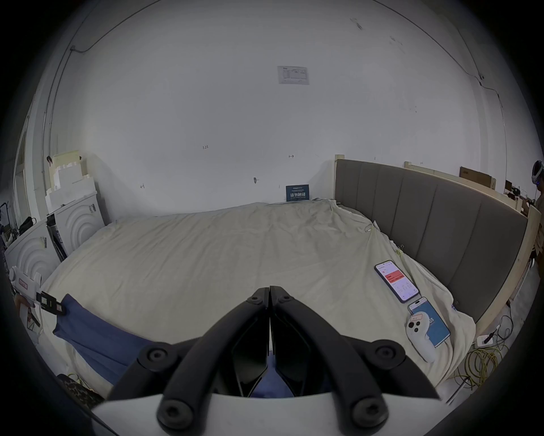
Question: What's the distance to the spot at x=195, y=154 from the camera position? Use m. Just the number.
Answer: 1.023

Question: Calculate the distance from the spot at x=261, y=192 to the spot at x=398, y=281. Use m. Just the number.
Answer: 1.002

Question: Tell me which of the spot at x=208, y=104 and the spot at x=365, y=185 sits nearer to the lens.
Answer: spot at x=365, y=185

